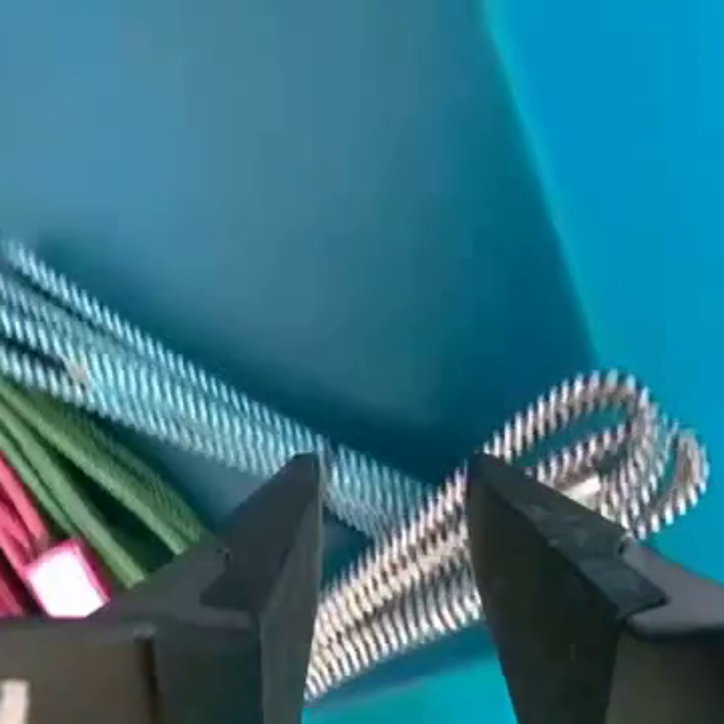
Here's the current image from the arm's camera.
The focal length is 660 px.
TCP correction for the blue bin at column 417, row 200 = 1 cm to the right / 4 cm up
distance from camera to the blue bin = 14 cm
